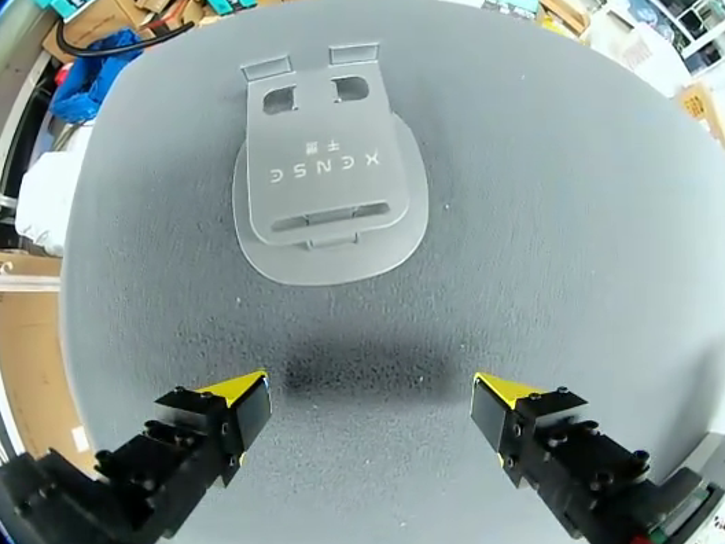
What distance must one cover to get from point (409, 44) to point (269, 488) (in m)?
0.244

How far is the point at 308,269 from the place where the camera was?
11.5 centimetres

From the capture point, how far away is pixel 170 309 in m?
0.113

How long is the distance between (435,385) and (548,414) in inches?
2.35

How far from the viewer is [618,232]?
0.391ft

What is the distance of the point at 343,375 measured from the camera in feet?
0.375

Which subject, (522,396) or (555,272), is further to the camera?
(555,272)

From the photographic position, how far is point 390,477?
0.111m

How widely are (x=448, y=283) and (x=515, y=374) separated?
2.18 inches

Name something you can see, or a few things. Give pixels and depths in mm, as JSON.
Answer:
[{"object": "phone stand", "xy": [330, 179], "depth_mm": 99}]

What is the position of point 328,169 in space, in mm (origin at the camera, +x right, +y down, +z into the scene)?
(-12, -37, 99)

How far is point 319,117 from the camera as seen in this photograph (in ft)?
0.330

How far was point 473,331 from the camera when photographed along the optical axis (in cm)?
11.6

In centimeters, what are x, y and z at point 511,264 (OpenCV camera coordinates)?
(6.6, -0.4, 11.7)

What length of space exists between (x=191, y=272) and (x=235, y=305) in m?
0.027

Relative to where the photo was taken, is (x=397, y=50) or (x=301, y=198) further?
(x=397, y=50)

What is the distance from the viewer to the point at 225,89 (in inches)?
4.72

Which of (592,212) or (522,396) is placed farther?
(592,212)
